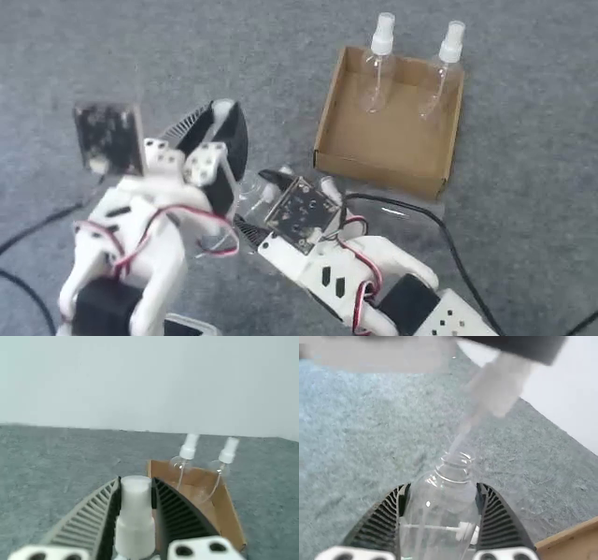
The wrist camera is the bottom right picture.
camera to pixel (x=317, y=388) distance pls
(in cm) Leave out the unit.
39.1
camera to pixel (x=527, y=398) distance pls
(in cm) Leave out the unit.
51.7
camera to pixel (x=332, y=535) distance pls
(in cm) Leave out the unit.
23.9
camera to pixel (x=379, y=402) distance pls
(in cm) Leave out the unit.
40.8
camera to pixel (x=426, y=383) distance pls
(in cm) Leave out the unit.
49.7
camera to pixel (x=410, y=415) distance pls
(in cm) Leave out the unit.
40.3
